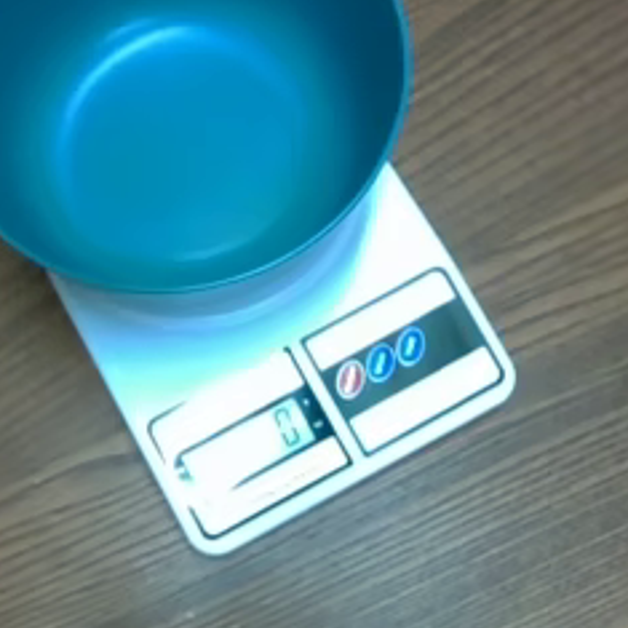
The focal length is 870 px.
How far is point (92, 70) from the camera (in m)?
0.366
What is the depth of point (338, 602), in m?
0.360
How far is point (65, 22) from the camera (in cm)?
35.0
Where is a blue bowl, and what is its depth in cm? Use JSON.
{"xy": [180, 73], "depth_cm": 37.0}
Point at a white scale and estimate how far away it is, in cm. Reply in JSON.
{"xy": [297, 372], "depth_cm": 36.0}
